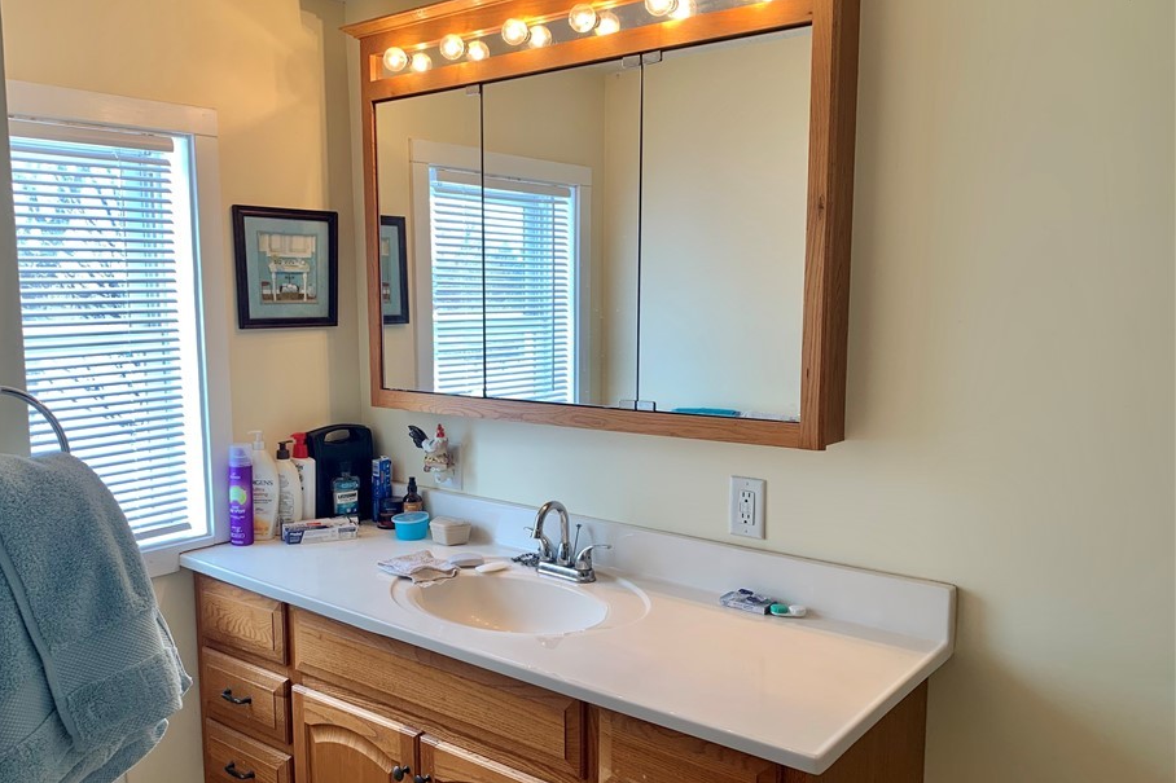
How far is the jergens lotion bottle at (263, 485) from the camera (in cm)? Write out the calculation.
Edge pixels: (261, 431), (266, 540)
True size ≈ 25.7 cm
Size in the image = sqrt((266 - 261)^2 + (540 - 431)^2) = 109 px
Focal length ≈ 1000 px
Depth = focal length * true size / size in the image = 1000 * 25.7 / 109 = 235.8 cm
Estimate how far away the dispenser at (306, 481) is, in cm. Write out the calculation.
Edge pixels: (298, 433), (313, 519)
True size ≈ 21.6 cm
Size in the image = sqrt((313 - 298)^2 + (519 - 433)^2) = 87 px
Depth = focal length * true size / size in the image = 1000 * 21.6 / 87 = 248.3 cm
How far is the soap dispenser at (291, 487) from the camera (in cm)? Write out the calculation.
Edge pixels: (287, 440), (292, 522)
True size ≈ 20.0 cm
Size in the image = sqrt((292 - 287)^2 + (522 - 440)^2) = 82 px
Depth = focal length * true size / size in the image = 1000 * 20.0 / 82 = 243.9 cm
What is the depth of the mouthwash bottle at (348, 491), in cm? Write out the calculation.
Edge pixels: (346, 464), (346, 517)
True size ≈ 13.5 cm
Size in the image = 517 - 464 = 53 px
Depth = focal length * true size / size in the image = 1000 * 13.5 / 53 = 254.7 cm
